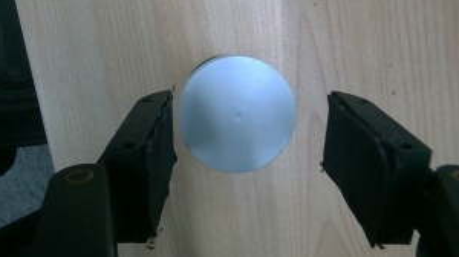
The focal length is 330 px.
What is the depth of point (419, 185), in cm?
7.0
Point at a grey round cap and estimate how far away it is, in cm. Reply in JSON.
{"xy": [239, 103], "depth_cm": 10.9}
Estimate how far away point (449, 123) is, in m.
0.17
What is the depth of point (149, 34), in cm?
15.8
